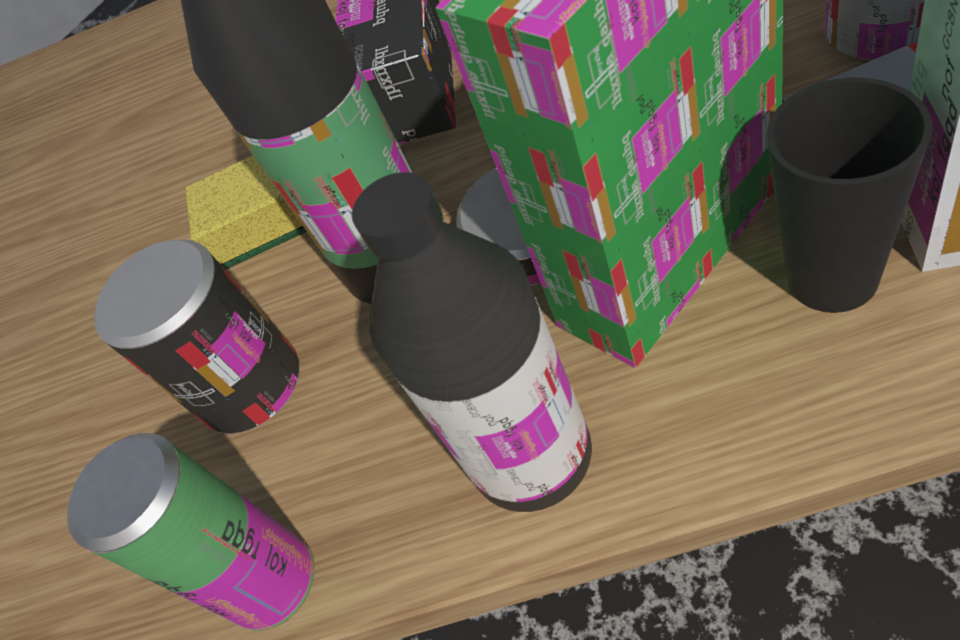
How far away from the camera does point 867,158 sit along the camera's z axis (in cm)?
39.7

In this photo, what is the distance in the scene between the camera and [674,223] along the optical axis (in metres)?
0.405

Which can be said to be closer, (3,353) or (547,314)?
(547,314)

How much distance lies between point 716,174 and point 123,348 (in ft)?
1.072

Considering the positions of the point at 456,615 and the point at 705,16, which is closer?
the point at 705,16

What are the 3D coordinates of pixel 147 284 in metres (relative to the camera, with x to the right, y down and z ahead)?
(-0.184, -0.020, 0.439)

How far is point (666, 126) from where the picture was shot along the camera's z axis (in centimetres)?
35.8

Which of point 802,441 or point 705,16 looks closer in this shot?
point 705,16

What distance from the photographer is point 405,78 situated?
1.875 ft

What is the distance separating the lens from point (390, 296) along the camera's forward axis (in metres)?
0.299

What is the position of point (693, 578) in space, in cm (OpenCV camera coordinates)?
(27.5, 33.3, 102.4)

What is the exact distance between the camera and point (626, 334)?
0.419 m

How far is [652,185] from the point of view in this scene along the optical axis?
372 millimetres

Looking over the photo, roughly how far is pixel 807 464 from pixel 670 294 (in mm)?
113

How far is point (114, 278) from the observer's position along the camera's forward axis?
0.451 metres

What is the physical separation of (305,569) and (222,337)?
0.440ft

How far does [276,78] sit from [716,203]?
0.782 ft
